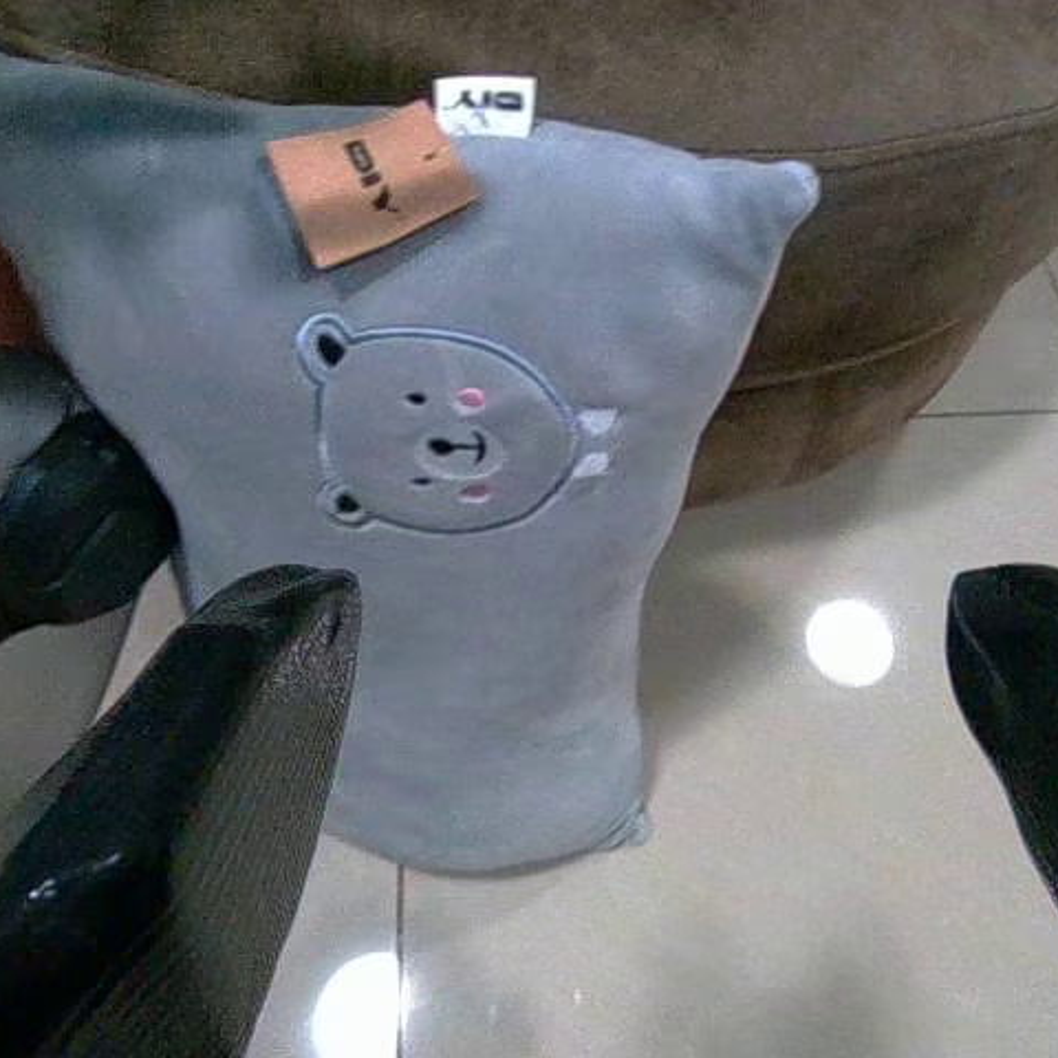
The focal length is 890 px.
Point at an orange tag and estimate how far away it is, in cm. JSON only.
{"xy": [362, 186], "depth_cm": 23.8}
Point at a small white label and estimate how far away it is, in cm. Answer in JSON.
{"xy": [470, 104], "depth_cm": 24.9}
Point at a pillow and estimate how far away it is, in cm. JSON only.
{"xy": [455, 417], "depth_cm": 25.7}
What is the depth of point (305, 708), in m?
0.09
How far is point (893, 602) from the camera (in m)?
0.60
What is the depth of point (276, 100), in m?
0.28
